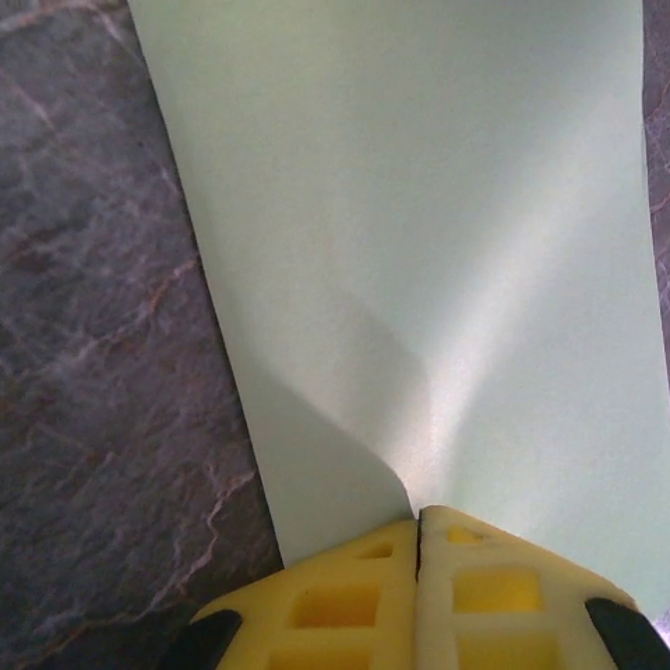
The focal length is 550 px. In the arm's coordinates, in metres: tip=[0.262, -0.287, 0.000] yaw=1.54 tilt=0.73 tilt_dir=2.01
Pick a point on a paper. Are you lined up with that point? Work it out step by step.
Paper: pixel (415, 175)
Spot straight below the gripper: (422, 537)
Error right in the image ~ -0.001 m
Error up in the image ~ 0.061 m
Image right, in the arm's axes = (cos(yaw), sin(yaw)) = (cos(1.54), sin(1.54)) = (0.031, 1.000)
Image up, in the arm's axes = (-sin(yaw), cos(yaw)) = (-1.000, 0.031)
Move = error right * image right + error up * image up = -0.001 * (0.031, 1.000) + 0.061 * (-1.000, 0.031) = (-0.061, 0.001) m
New position = tip + move = (0.262, -0.287) + (-0.061, 0.001) = (0.201, -0.286) m
Distance to move = sqrt((-0.061)**2 + 0.001**2) = 0.061 m
Lined up (within 0.02 m)? 0.061 >= 0.02, so no
